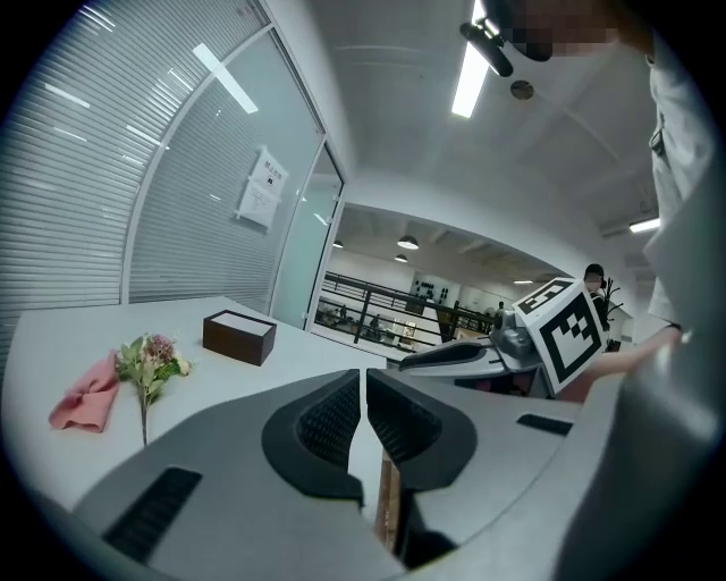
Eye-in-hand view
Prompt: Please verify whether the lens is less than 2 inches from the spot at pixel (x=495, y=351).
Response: No

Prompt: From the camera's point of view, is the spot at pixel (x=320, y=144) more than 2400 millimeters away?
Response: No

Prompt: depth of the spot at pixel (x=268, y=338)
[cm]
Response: Roughly 48.2 centimeters

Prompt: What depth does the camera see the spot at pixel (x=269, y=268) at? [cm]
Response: Roughly 131.6 centimeters

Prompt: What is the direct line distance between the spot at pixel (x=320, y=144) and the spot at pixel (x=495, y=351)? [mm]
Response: Roughly 1991 millimeters

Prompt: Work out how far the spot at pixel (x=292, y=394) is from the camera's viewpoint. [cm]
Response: Roughly 6.5 centimeters

